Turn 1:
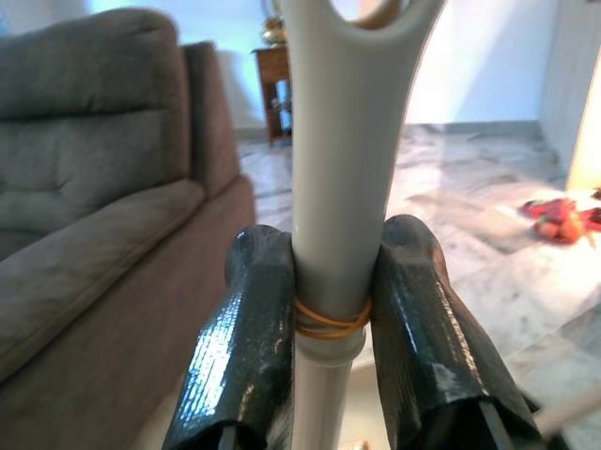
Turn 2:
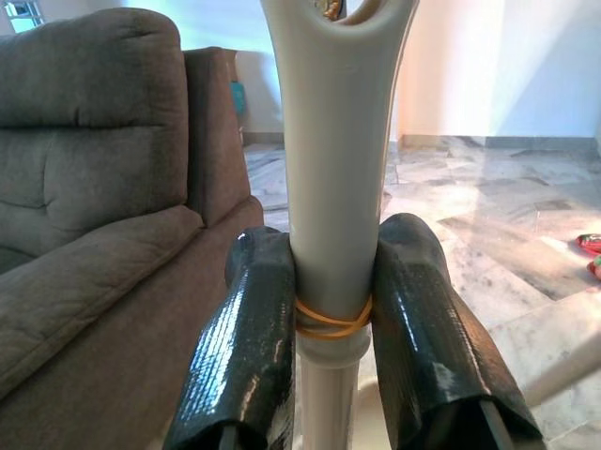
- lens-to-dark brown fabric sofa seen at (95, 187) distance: 817 mm
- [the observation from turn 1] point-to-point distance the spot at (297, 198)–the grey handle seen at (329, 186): 9 mm
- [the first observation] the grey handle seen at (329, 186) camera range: 72 mm
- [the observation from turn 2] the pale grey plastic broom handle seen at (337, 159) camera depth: 69 mm
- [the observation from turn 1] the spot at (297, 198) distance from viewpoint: 78 mm
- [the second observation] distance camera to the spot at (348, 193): 73 mm
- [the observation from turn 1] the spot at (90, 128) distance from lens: 916 mm
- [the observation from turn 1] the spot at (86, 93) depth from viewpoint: 890 mm
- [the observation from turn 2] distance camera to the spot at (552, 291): 1245 mm
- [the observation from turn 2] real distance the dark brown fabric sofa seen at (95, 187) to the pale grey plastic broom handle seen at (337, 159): 876 mm
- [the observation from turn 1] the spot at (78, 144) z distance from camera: 931 mm
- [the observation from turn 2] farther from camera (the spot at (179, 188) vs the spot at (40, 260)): the spot at (179, 188)
